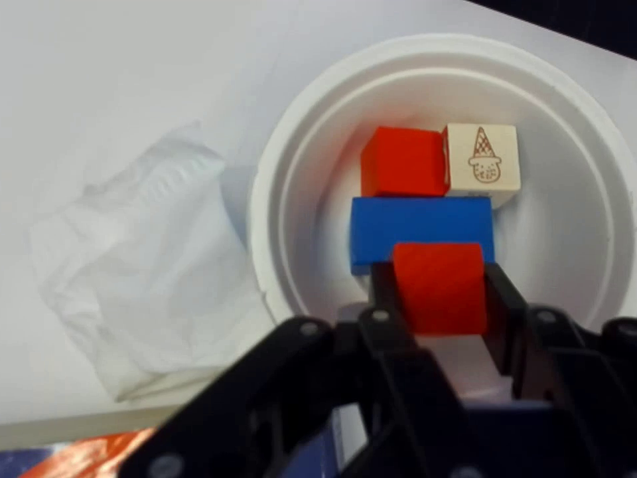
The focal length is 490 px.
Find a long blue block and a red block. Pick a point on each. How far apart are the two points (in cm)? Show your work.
Long blue block: at (421, 220), depth ≈ 21.0 cm
Red block: at (441, 291), depth ≈ 15.5 cm
Difference in the image plane ≈ 2.5 cm
Depth difference = 21.0 − 15.5 = 5.5 cm
Total distance = √(difference in the image plane² + depth difference²) = √(2.5² + 5.5²) = 6.0 cm
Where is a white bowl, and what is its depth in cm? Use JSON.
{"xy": [636, 225], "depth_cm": 19.3}
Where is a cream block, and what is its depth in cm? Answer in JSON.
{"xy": [482, 156], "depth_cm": 21.5}
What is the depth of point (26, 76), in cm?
25.9
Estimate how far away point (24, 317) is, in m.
0.238
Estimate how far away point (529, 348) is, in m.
0.118
